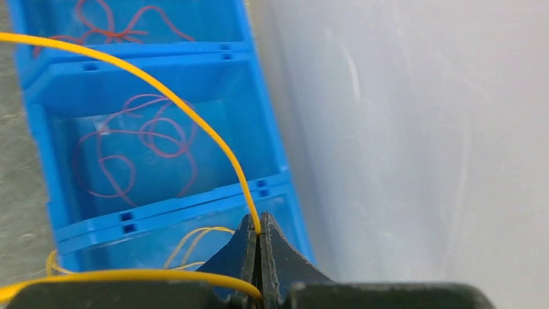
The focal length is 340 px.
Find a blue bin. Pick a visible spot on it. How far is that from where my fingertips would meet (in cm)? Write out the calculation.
Where the fingertips would meet: at (258, 220), depth ≈ 14.9 cm
Blue bin: at (207, 15), depth ≈ 45.4 cm
Ahead = object depth - fingertip depth = 45.4 - 14.9 = 30.5 cm
Right of the fingertips ≈ -7.3 cm
Down from the fingertips ≈ -24.0 cm
Straight-line distance = √(ahead² + right² + down²) = √(30.5² + (-7.3)² + (-24.0)²) = 39.5 cm
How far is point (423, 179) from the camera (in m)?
0.295
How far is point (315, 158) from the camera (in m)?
0.441
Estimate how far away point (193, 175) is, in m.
0.435
